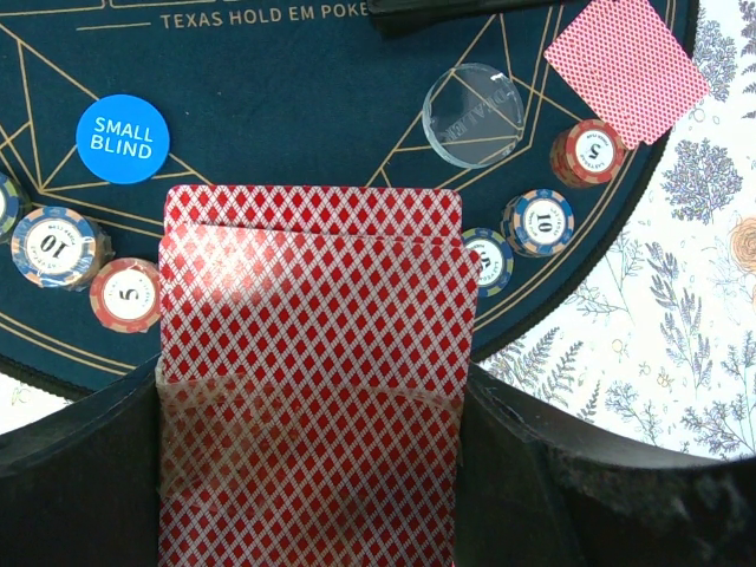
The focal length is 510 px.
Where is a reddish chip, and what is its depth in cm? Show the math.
Pixel: (124, 294)
Edge pixels: (125, 258), (125, 332)
Span in the image = 332 - 258 = 74 px
True span ≈ 4.0 cm
Depth = focal length · true span / span in the image = 510 · 4.0 / 74 = 27.6 cm
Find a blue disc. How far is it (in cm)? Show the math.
Pixel: (124, 141)
Edge pixels: (76, 139), (169, 139)
Span in the image = 169 - 76 = 93 px
True span ≈ 5.1 cm
Depth = focal length · true span / span in the image = 510 · 5.1 / 93 = 28.0 cm
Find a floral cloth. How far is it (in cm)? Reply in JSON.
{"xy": [666, 357], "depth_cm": 34.3}
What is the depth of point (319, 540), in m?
0.108
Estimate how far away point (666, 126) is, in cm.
33.8
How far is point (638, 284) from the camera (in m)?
0.341
